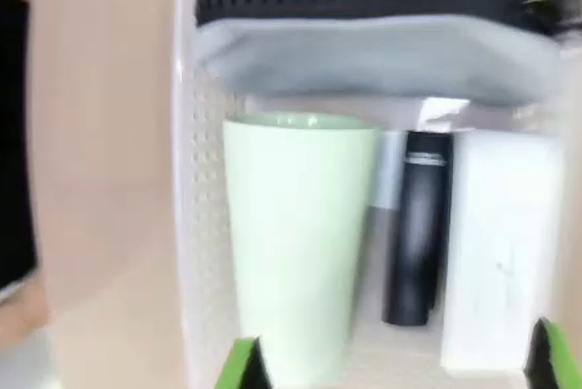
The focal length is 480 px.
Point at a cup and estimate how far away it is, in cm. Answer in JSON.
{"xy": [299, 169], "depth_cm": 23.2}
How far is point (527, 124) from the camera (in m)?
0.28
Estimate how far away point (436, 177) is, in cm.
26.8
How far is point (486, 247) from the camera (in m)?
0.23
